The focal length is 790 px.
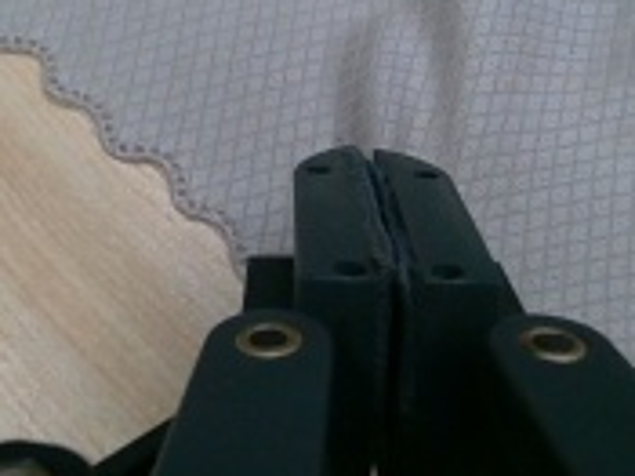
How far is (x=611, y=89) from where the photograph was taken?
13.1cm

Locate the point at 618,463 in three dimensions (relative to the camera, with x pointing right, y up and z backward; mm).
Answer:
(21, -16, -57)

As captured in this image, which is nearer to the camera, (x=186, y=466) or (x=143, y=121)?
(x=186, y=466)

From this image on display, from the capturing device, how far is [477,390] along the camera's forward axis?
0.075 m

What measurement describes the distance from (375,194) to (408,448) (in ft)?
0.101

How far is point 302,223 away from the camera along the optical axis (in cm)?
8.7

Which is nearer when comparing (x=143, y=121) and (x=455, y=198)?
(x=455, y=198)

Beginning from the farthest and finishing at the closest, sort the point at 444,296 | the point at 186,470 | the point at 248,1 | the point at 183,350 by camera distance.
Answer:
1. the point at 248,1
2. the point at 183,350
3. the point at 444,296
4. the point at 186,470

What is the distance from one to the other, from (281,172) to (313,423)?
63 mm

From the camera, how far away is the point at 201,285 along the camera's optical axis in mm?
111

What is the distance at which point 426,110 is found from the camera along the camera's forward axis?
12.6 cm

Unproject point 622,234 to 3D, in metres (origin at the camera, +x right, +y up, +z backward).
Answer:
(0.046, 0.001, -0.120)

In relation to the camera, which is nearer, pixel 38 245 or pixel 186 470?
pixel 186 470

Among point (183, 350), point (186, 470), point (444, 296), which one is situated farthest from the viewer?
point (183, 350)

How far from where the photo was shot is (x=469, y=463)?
78mm

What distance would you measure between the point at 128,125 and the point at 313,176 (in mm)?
38

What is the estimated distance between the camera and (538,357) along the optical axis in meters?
0.069

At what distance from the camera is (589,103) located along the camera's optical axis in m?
0.129

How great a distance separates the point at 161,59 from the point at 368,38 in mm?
34

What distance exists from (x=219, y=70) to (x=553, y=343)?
0.241 feet

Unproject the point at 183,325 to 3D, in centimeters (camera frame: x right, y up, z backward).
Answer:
(-1.8, -1.2, -10.8)

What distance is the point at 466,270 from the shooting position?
0.079 m

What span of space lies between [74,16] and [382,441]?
86 millimetres
